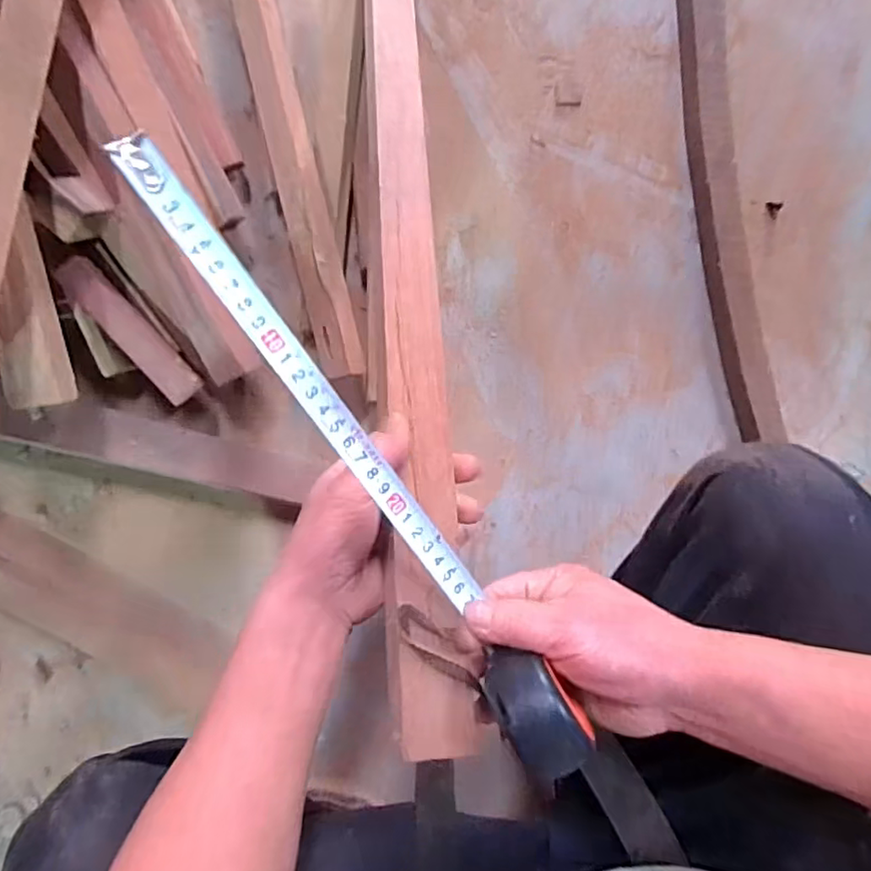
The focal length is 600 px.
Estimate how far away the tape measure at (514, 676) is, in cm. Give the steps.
Edge pixels: (142, 135), (573, 769)
True size ≈ 37.2 cm
Size in the image = √((573 − 142)² + (769 − 135)²) = 767 px
Distance = focal length × true size / size in the image = 600 × 37.2 / 767 = 29.1 cm
